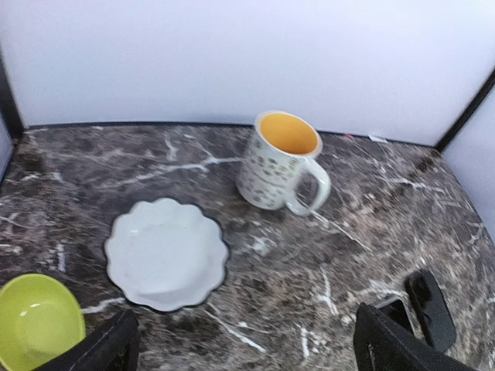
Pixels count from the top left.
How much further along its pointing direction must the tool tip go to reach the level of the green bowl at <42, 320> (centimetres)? 6.8 centimetres
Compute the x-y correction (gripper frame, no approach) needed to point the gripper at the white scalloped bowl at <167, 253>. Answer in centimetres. 9.3 centimetres to the left; 11.1 centimetres down
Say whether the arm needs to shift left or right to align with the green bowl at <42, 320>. left
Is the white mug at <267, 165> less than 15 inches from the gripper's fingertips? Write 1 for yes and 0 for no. 1
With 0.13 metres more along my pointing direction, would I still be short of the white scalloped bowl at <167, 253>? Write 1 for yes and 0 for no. 1
